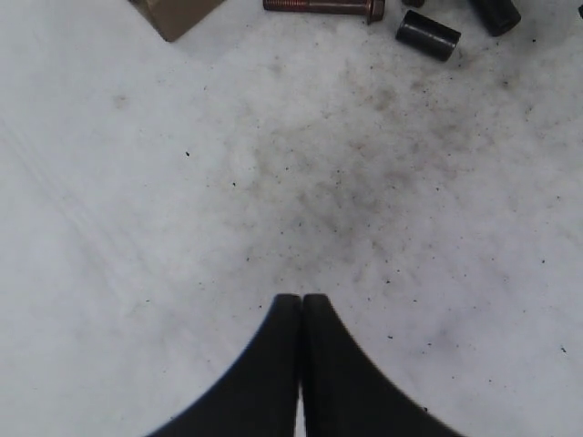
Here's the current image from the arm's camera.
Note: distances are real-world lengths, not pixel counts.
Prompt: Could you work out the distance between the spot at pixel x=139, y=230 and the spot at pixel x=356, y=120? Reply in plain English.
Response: The spot at pixel x=356, y=120 lies at a distance from the spot at pixel x=139, y=230 of about 142 millimeters.

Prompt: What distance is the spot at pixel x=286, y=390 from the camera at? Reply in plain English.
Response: The depth of the spot at pixel x=286, y=390 is 73 millimeters.

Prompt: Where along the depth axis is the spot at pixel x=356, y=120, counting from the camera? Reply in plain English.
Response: The range from the camera to the spot at pixel x=356, y=120 is 267 millimeters.

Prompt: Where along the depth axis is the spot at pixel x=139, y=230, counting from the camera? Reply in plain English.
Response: The spot at pixel x=139, y=230 is at a depth of 261 millimeters.

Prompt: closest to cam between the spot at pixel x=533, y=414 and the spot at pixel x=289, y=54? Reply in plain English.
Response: Comparing the spot at pixel x=533, y=414 and the spot at pixel x=289, y=54, the smaller distance from the camera belongs to the spot at pixel x=533, y=414.

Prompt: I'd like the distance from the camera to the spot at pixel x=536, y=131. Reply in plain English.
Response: The camera is separated from the spot at pixel x=536, y=131 by 260 millimeters.

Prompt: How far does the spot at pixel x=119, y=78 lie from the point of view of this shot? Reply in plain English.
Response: The scene depth at the spot at pixel x=119, y=78 is 278 millimeters.

